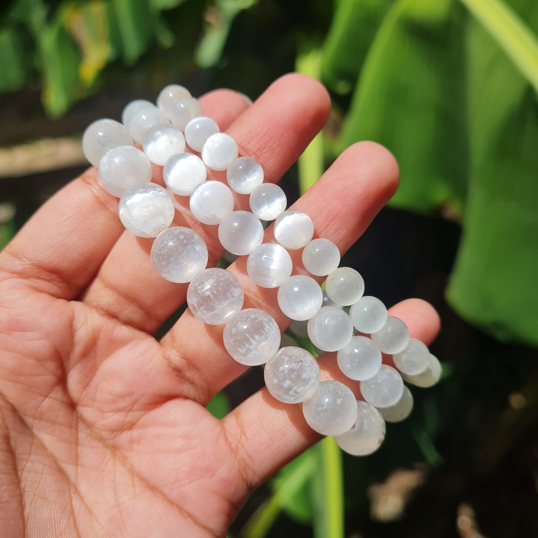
Q1. Measure how far the translucent gemstone bead at pixel [178, 254] and point [235, 235] are from each other.
A1. 1.3 centimeters

Q2. How far away does the translucent gemstone bead at pixel [178, 254] sit from the point where this was shot?
A2. 12.5 centimeters

Q3. The round white bead at pixel [292, 375] is how far from the camera?
A3. 12.1 centimeters

Q4. How far does point [384, 192] lie from the point of view of this shot?
A4. 13.4 centimeters

